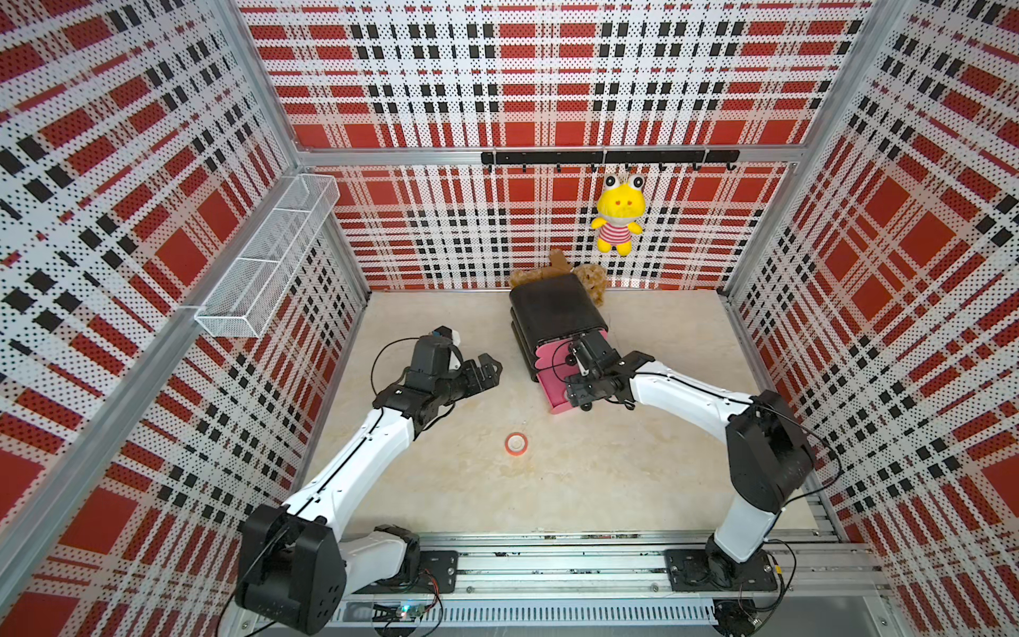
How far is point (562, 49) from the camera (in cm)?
76.6
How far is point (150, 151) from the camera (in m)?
0.583
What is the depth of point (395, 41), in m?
0.756
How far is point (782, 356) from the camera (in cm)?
104.5
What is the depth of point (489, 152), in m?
0.892
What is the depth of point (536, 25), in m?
0.735
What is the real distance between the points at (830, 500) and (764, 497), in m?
0.586
